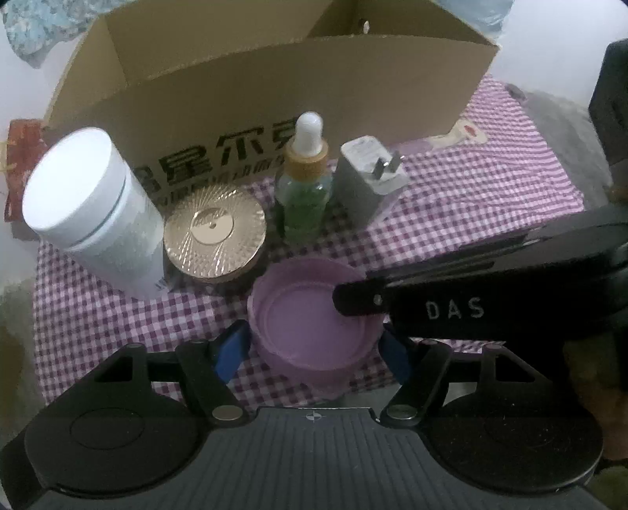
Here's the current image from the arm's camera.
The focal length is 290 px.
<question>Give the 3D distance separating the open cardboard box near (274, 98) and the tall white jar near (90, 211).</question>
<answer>102 millimetres</answer>
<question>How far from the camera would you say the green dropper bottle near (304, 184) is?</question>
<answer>129 millimetres</answer>
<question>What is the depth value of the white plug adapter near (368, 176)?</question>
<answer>156 millimetres</answer>
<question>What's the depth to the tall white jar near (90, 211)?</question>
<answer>79 millimetres</answer>
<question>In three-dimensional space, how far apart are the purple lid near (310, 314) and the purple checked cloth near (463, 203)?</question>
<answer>151 millimetres</answer>
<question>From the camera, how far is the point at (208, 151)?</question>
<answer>148 millimetres</answer>
